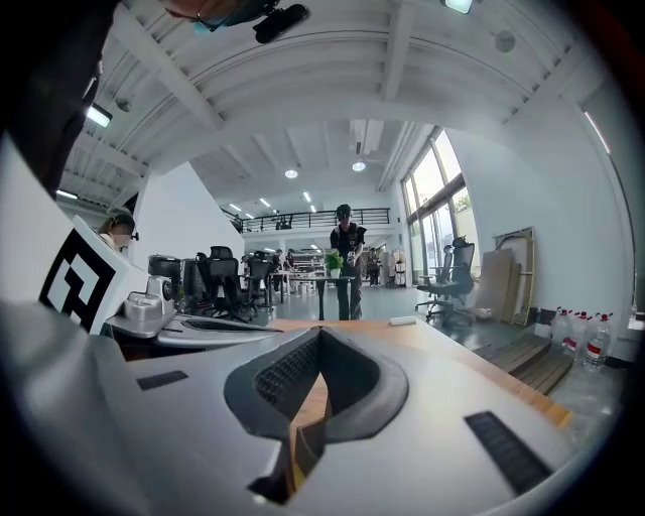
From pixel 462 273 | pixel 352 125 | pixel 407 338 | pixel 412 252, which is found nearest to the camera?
pixel 407 338

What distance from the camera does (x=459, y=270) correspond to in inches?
64.80

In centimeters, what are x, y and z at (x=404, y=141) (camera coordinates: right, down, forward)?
(234.0, -329.5, 351.7)

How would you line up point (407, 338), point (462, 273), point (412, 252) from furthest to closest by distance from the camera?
point (412, 252) > point (462, 273) > point (407, 338)

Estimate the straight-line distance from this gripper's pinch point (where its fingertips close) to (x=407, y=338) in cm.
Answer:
77.4

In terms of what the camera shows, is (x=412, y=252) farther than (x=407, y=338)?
Yes

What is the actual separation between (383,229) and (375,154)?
268.7 centimetres

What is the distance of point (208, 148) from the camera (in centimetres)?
131.3

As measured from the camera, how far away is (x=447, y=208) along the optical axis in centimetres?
283.3

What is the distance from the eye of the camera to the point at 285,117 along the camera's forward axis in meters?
1.166

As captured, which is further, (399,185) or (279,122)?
(399,185)

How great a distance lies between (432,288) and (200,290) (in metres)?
4.015

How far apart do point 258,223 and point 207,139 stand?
534.5 cm

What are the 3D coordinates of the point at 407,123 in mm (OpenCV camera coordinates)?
(2170, -3416, 2919)

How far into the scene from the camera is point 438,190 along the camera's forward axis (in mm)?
2912

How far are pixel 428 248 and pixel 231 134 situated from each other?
15.437 ft

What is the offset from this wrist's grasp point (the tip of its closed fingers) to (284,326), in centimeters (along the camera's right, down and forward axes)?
(-24.6, 40.5, 80.9)

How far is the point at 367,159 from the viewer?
4.774 meters

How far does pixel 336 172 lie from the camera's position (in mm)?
5516

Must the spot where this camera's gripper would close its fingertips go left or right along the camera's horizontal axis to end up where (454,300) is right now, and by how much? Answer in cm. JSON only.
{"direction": "right", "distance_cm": 184.3}

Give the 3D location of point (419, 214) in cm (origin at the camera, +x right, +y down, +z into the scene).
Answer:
(278.9, -119.2, 394.2)

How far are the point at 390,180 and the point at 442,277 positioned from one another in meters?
4.749

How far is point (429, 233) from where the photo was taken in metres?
3.630

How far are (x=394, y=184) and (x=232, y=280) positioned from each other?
584.6cm

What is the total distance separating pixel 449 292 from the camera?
1.635m

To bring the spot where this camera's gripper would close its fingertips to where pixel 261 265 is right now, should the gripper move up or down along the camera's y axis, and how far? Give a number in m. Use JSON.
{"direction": "down", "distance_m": 0.129}
